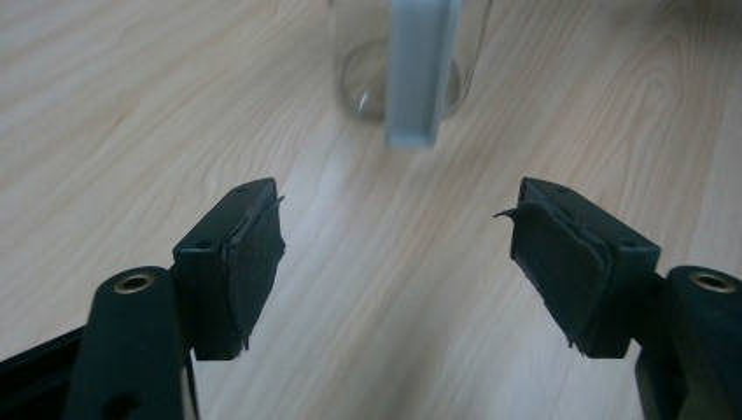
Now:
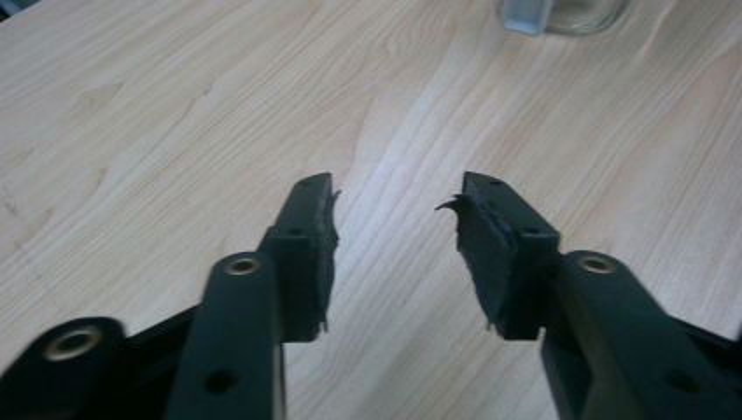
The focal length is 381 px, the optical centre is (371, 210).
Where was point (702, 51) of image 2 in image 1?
hidden
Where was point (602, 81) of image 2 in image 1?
[459, 252]
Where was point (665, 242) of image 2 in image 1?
out of view
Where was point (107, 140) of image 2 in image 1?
out of view
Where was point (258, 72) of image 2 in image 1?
[16, 220]
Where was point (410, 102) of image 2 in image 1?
hidden
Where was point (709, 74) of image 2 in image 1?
hidden
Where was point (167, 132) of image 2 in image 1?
out of view
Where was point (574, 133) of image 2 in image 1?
[420, 339]
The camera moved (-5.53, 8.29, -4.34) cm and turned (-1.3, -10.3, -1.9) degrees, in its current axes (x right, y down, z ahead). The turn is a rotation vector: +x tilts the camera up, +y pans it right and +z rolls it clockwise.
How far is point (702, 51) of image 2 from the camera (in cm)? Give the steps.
Same point in image 1: hidden, so can't triangulate
Depth by eye ≈ 19.8 cm
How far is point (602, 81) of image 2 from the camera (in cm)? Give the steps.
Same point in image 1: (459, 252)
Lens distortion: small
Corrected for the turn = (459, 252) rotated by (1.3, 10.3, 1.9) degrees = (533, 250)
Shift in y = 250 − 81 = 169 px
Pixels from centre = 250 − 210 = 40 px
Depth = (focal length × move down − pixels from centre × move ahead) / shift = (381 × 8.29 − 40 × (-4.34)) / 169 = (3158.49 − (-173.6)) / 169 = 3332.09 / 169 = 19.7 cm
